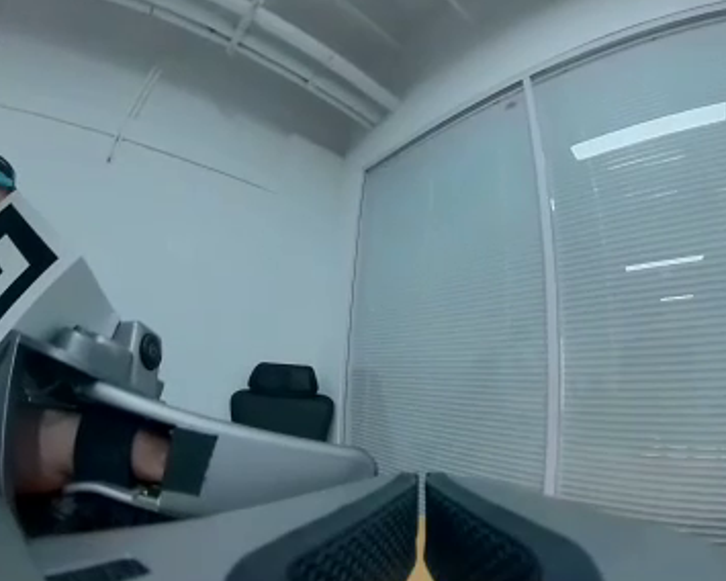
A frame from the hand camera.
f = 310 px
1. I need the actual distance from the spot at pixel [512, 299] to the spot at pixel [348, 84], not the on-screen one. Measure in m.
1.67 m.
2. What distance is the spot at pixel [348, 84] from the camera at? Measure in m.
1.78 m.
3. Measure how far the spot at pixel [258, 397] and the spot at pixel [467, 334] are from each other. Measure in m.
1.08 m.
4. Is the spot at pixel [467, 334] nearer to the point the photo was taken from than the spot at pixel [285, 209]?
Yes.
